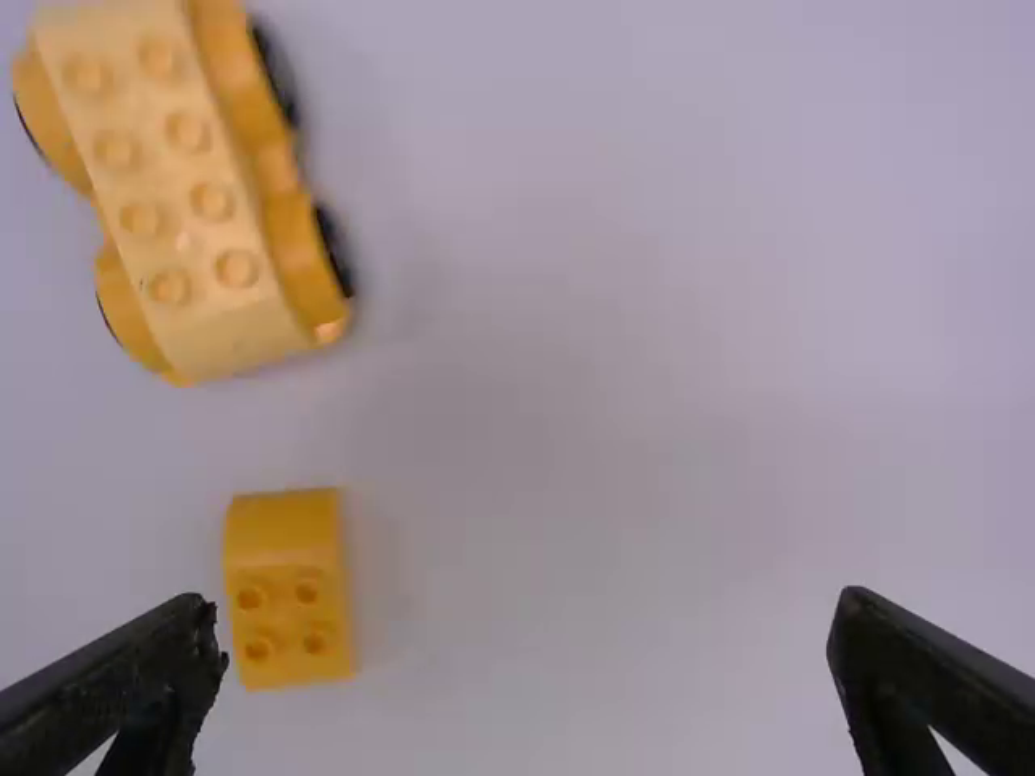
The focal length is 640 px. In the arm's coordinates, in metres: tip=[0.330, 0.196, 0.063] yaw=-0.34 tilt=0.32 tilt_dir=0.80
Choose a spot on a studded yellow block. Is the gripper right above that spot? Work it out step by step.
Studded yellow block: at (146, 97)
Where the gripper would land: (479, 458)
Gap right in the picture ≈ -0.069 m
Gap up in the picture ≈ 0.089 m
Picture right, in the arm's axes = (cos(yaw), sin(yaw)) = (cos(-0.34), sin(-0.34)) = (0.943, -0.333)
Picture up, in the arm's axes = (-sin(yaw), cos(yaw)) = (0.333, 0.943)
Move = gap right × picture right + gap up × picture up = -0.069 × (0.943, -0.333) + 0.089 × (0.333, 0.943) = (-0.035, 0.107) m
Goal = tip + move = (0.330, 0.196) + (-0.035, 0.107) = (0.295, 0.303) m
Distance to move = √((-0.035)² + 0.107²) = 0.113 m
Lined up (within 0.02 m)? 0.113 ≥ 0.02, so no
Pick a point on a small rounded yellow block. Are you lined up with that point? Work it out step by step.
Small rounded yellow block: at (282, 542)
Where the gripper would land: (479, 458)
Gap right in the picture ≈ -0.054 m
Gap up in the picture ≈ -0.016 m
Picture right, in the arm's axes = (cos(yaw), sin(yaw)) = (cos(-0.34), sin(-0.34)) = (0.943, -0.333)
Picture up, in the arm's axes = (-sin(yaw), cos(yaw)) = (0.333, 0.943)
Move = gap right × picture right + gap up × picture up = -0.054 × (0.943, -0.333) + (-0.016) × (0.333, 0.943) = (-0.056, 0.003) m
Goal = tip + move = (0.330, 0.196) + (-0.056, 0.003) = (0.274, 0.199) m
Distance to move = √((-0.056)² + 0.003²) = 0.056 m
Lined up (within 0.02 m)? 0.056 ≥ 0.02, so no
